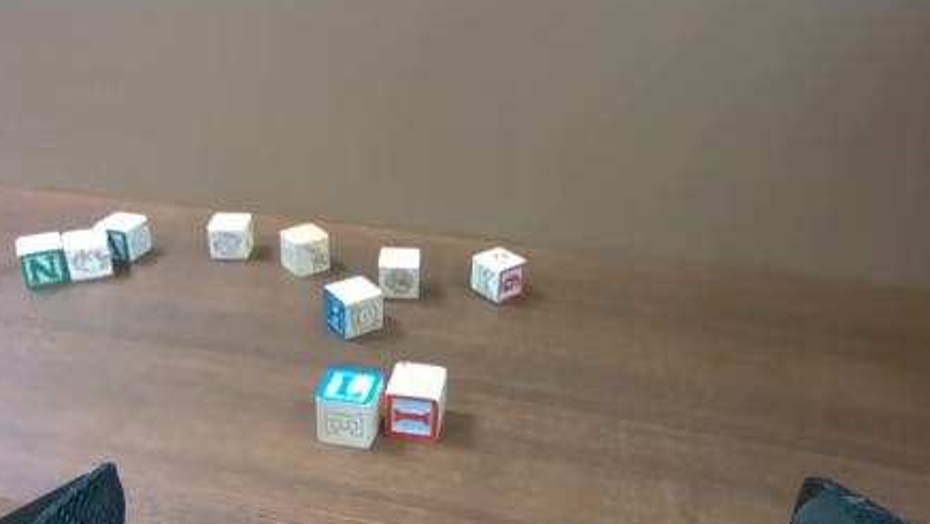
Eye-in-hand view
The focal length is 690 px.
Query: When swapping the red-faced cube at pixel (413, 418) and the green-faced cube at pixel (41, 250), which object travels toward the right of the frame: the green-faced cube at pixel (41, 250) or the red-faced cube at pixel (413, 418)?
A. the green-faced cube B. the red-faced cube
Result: A
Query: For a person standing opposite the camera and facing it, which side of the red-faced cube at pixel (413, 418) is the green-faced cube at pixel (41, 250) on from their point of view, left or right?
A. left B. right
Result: B
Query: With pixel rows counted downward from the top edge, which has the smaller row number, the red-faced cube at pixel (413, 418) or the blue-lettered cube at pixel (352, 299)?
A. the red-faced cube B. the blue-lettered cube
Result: B
